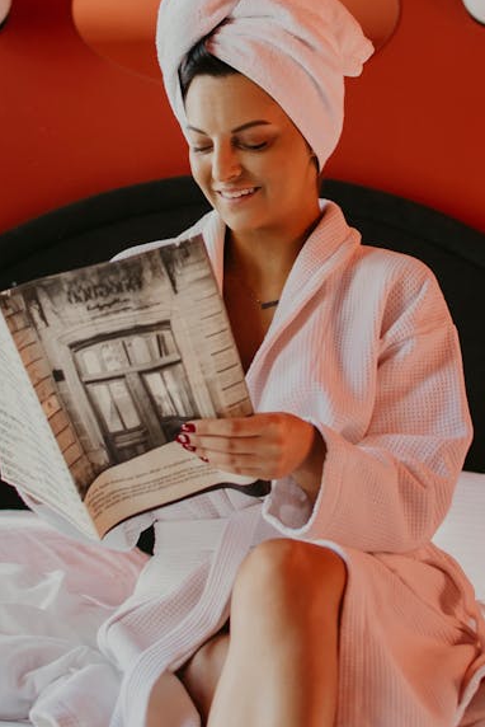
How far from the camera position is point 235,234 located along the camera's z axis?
192cm

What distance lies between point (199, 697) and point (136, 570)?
942 millimetres

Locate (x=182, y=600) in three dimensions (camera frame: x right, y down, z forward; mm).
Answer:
(-65, 257, 1616)

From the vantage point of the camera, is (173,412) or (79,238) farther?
(79,238)

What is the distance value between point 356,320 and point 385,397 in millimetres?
103

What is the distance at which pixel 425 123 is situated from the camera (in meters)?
3.04

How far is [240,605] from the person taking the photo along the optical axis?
1419mm

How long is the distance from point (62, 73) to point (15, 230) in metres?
0.36

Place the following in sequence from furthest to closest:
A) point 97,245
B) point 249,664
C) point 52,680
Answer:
point 97,245
point 52,680
point 249,664

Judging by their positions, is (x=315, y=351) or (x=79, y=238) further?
(x=79, y=238)

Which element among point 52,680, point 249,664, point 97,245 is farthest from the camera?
point 97,245

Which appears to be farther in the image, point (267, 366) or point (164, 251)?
point (267, 366)

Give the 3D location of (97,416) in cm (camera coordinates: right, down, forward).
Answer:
(-15, 5, 148)

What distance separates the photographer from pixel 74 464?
4.84 feet

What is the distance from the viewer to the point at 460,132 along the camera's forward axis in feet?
10.0

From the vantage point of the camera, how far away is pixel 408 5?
3039 mm

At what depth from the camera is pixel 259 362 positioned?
179 centimetres

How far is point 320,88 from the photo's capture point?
5.90 ft

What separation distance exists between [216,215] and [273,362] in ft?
0.77

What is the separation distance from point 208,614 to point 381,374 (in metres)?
0.37

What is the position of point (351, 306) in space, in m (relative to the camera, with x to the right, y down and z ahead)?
(0.13, -0.07, 1.79)

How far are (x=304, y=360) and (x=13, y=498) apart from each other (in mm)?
1351

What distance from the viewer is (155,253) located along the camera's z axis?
57.8 inches
